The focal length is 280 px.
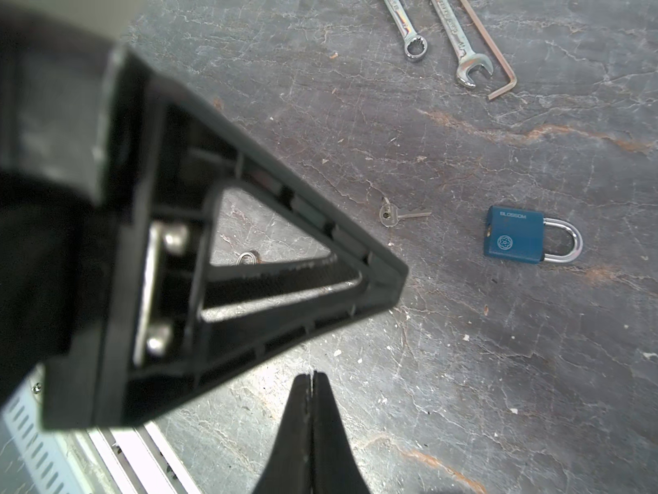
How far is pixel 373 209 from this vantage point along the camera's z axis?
0.829 feet

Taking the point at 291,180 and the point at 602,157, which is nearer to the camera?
the point at 291,180

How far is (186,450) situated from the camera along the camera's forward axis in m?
0.243

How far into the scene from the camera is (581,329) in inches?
8.40

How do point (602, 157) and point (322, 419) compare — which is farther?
point (602, 157)

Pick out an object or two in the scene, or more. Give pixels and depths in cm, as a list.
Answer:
- hex key [508, 72]: 25.0 cm
- blue padlock [515, 235]: 21.7 cm
- silver key [394, 214]: 24.7 cm

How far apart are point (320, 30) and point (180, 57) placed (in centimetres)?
17.7

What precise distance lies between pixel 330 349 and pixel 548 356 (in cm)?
16.1

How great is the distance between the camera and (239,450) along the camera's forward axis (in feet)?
0.773

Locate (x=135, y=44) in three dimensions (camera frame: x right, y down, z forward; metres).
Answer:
(-0.259, -0.252, 0.343)

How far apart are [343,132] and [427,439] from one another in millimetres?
253

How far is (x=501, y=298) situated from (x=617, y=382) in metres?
0.083

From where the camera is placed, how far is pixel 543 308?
8.63 inches

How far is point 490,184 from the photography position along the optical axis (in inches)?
9.46

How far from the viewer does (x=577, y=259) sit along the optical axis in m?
0.220

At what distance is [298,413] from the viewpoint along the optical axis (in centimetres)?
7.5

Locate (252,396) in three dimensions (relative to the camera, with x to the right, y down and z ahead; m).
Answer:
(-0.068, 0.122, 0.242)

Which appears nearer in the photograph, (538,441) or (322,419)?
(322,419)
